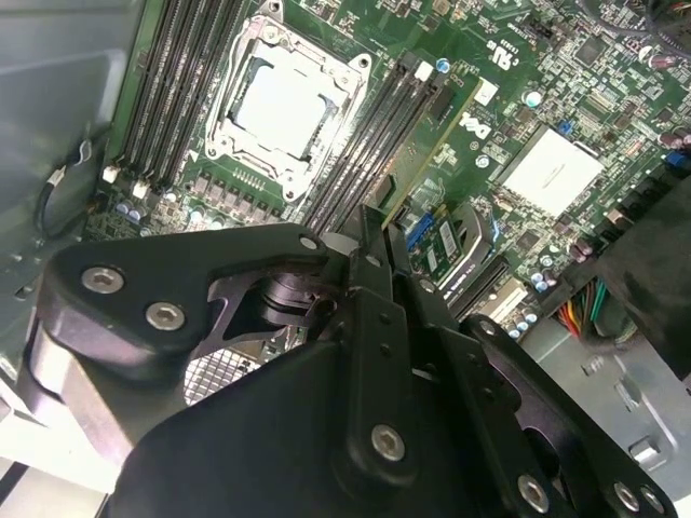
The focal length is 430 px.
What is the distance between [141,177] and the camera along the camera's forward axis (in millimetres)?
273

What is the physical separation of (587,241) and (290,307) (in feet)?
0.82

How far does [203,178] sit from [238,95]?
6.0cm

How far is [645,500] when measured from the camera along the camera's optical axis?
80mm

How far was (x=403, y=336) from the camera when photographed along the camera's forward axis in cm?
9.1

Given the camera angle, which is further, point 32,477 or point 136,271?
point 32,477

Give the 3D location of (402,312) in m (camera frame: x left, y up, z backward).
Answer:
(-0.014, -0.013, -0.100)

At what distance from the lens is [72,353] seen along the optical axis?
0.220ft

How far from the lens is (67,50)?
0.638 feet

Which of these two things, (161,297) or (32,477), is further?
(32,477)

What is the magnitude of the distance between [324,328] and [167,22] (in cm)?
21.3

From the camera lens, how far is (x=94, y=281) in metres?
0.07

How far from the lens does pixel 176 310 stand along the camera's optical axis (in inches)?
2.87

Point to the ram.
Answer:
(406, 162)

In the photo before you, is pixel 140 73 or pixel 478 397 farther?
pixel 140 73

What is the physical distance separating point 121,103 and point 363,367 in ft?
0.84

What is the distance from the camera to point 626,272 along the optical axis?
24.1cm

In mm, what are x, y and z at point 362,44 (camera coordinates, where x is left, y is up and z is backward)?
(-10, 117, -234)
